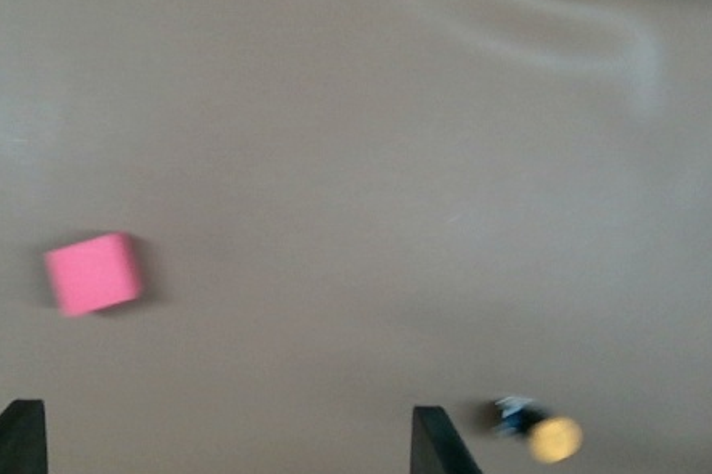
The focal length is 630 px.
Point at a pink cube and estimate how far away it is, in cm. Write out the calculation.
Position in the image: (94, 273)
Edges: (54, 286), (135, 263)
Size in the image = √((135 − 54)² + (286 − 263)²) = 84 px
Physical size ≈ 7.4 cm
Depth = focal length × physical size / size in the image = 630 × 7.4 / 84 = 55.5 cm
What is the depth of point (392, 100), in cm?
62.3
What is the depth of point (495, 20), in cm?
63.2
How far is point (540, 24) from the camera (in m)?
0.636
